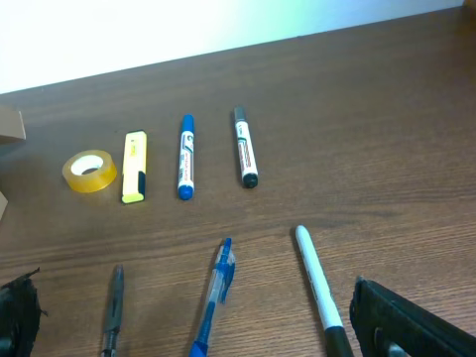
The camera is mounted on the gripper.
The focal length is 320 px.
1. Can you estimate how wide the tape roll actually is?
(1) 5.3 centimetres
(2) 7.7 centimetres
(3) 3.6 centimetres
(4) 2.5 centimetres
(1) 5.3 centimetres
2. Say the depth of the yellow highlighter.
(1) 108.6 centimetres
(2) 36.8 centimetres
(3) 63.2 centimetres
(2) 36.8 centimetres
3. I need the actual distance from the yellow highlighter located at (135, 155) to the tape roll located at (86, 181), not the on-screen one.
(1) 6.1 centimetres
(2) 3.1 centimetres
(1) 6.1 centimetres
